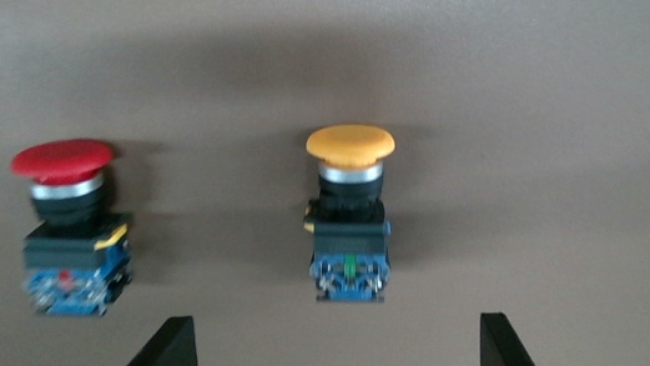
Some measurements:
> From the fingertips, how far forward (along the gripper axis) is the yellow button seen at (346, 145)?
2.4in.
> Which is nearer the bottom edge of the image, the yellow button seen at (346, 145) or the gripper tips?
The gripper tips.
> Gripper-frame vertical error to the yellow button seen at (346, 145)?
Up 2.1in.
